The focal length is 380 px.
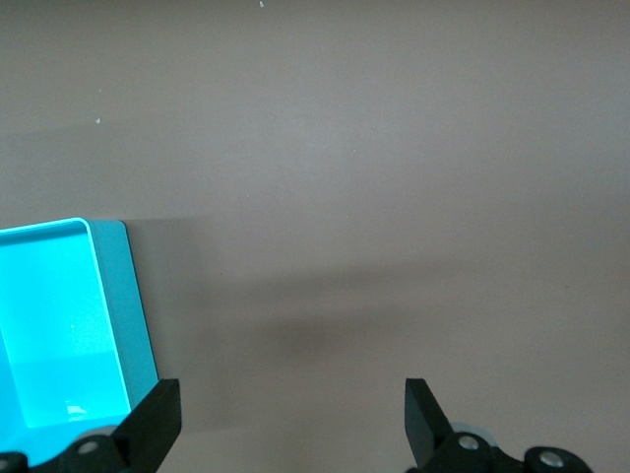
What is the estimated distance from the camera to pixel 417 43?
52.5 centimetres

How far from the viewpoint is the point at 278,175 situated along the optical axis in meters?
0.550

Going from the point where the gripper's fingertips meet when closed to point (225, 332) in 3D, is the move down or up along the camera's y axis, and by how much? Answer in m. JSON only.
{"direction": "down", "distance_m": 0.078}

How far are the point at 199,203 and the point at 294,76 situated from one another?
8.90 inches

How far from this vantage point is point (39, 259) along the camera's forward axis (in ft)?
1.857

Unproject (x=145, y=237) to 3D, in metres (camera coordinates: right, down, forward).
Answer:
(-0.256, -0.004, 0.563)

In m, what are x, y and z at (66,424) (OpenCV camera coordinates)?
(-0.399, 0.290, 0.599)

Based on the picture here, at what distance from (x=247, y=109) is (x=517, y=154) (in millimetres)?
391

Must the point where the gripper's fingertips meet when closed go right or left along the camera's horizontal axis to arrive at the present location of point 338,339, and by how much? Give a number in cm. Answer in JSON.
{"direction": "right", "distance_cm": 4.1}

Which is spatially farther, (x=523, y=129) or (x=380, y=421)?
(x=380, y=421)

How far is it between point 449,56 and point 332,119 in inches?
7.25

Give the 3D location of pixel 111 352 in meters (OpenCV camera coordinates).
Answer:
(-0.319, 0.172, 0.585)

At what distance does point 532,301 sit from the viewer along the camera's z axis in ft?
1.882

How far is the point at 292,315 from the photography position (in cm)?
57.8

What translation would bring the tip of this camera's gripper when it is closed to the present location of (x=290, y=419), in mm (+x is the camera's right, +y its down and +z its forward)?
(-33, 220, 436)

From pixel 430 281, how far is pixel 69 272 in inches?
21.34

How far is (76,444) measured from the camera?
4.12 inches

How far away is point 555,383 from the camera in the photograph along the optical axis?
0.591m

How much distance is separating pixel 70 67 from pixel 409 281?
22.54 inches

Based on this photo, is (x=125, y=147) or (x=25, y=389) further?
(x=25, y=389)

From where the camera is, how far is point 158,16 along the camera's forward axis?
1.713 feet

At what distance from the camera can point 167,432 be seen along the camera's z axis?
0.454 feet

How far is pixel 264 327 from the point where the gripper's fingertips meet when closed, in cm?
42.8

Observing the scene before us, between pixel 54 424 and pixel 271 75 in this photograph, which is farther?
pixel 54 424

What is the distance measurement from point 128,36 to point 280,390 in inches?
22.05
